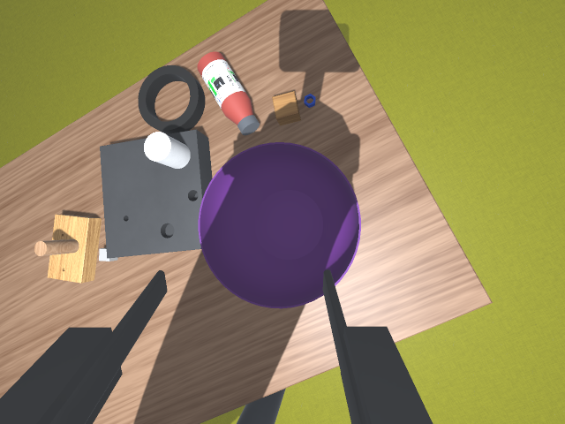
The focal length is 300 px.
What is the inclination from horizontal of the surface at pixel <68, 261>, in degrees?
0
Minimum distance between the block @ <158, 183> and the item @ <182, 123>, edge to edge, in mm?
14
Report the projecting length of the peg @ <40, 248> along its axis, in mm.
54
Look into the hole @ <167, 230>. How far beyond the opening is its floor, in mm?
13
